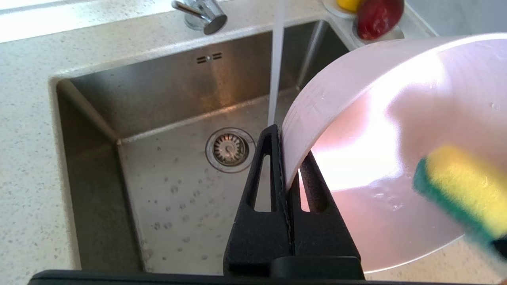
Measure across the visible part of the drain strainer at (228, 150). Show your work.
Physical span: about 10.4 cm
Edge pixels: (224, 171), (234, 128)
Span in pixels = sqrt((234 - 224)^2 + (171 - 128)^2) = 44 px
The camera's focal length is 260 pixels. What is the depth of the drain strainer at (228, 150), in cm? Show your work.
Depth = focal length * physical span / span in pixels = 260 * 10.4 / 44 = 61.5 cm
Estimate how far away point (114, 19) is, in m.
0.45
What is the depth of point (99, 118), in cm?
46.4
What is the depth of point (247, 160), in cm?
57.5
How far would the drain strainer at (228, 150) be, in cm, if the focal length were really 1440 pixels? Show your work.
Depth = focal length * physical span / span in pixels = 1440 * 10.4 / 44 = 340.4 cm
